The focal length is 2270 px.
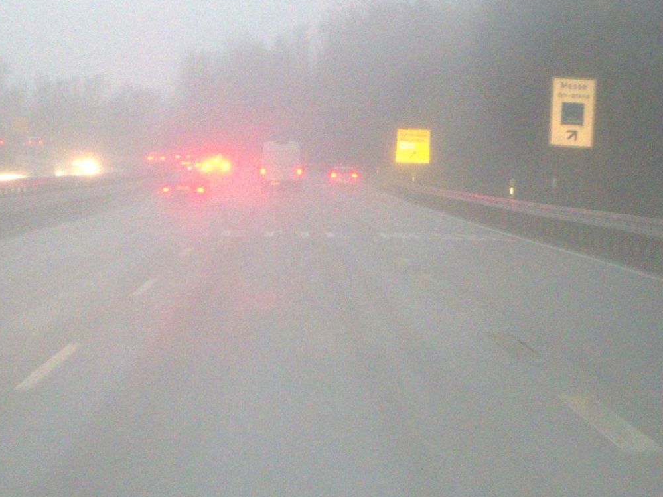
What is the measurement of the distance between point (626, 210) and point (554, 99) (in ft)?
11.7

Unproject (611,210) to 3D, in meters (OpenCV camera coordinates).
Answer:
(7.61, -1.02, 61.79)

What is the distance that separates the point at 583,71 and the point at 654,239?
4.92 m

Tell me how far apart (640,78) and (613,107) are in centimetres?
104

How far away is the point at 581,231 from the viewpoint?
61829 mm

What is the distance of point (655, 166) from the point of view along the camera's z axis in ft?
202

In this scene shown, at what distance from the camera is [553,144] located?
6179cm

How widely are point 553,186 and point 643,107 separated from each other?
10.6 ft

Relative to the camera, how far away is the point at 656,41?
6137 cm

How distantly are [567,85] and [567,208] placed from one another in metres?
3.32

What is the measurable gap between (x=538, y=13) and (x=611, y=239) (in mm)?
6417

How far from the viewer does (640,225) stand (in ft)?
202

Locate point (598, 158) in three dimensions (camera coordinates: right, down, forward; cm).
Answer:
(725, -244, 6178)

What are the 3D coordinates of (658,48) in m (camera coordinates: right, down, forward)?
(8.84, -5.37, 61.35)

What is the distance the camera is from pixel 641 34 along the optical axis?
61405mm

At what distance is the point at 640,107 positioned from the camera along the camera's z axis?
202 ft

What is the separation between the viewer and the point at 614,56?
61583 mm

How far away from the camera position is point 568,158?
61.8 meters
